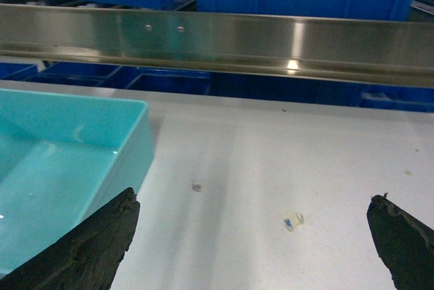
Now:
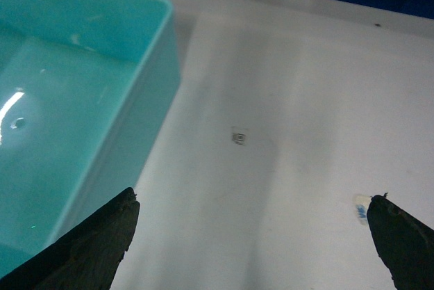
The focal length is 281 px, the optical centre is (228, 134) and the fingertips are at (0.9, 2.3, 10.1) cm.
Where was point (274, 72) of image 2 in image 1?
[219, 144]
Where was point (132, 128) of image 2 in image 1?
[117, 188]
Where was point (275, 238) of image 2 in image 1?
[228, 250]
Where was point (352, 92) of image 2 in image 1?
[272, 151]
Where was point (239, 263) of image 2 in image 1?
[203, 271]
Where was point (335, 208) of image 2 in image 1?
[270, 223]
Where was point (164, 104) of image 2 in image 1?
[142, 171]
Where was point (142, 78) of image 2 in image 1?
[124, 151]
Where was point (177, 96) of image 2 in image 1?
[151, 166]
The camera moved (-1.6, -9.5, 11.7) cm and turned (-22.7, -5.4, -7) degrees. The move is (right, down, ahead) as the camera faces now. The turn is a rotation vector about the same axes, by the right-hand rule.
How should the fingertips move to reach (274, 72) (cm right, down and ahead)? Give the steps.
In image 1: (219, 144)
Lens distortion: small
Without the rotation = (219, 144) rotated by (22.7, 5.4, 7) degrees = (252, 29)
Parallax in y = 29 − 72 = -43 px
Pixels from centre = 29 − 134 = -105 px
Depth = (focal length × move down − pixels from centre × move ahead) ÷ parallax = (281 × (-9.5) − (-105) × 11.7) ÷ (-43) = (-2669.5 − (-1228.5)) ÷ (-43) = -1441 ÷ (-43) = 33.5 cm
Right of the camera = (x − centre x) × depth ÷ focal length = (274 − 228) × 33.5 ÷ 281 = 5.5 cm
Down from the camera = (y − centre y) × depth ÷ focal length = (72 − 134) × 33.5 ÷ 281 = -7.4 cm
From the fingertips = (right, down, depth) − fingertips = (5.5, -7.4, 33.5) − (0.9, 2.3, 10.1) = (4.6, -9.7, 23.4) cm
Is that point where the fingertips would close? no
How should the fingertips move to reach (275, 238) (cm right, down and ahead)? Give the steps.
In image 1: (228, 250)
Lens distortion: small
Without the rotation = (228, 250) rotated by (22.7, 5.4, 7) degrees = (247, 134)
Parallax in y = 134 − 238 = -104 px
Pixels from centre = 134 − 134 = 0 px
Depth = (focal length × move down − pixels from centre × move ahead) ÷ parallax = (281 × (-9.5) − 0 × 11.7) ÷ (-104) = (-2669.5 − 0) ÷ (-104) = -2669.5 ÷ (-104) = 25.7 cm
Right of the camera = (x − centre x) × depth ÷ focal length = (275 − 228) × 25.7 ÷ 281 = 4.3 cm
Down from the camera = (y − centre y) × depth ÷ focal length = (238 − 134) × 25.7 ÷ 281 = 9.5 cm
From the fingertips = (right, down, depth) − fingertips = (4.3, 9.5, 25.7) − (0.9, 2.3, 10.1) = (3.4, 7.2, 15.6) cm
Is that point where the fingertips would close? no
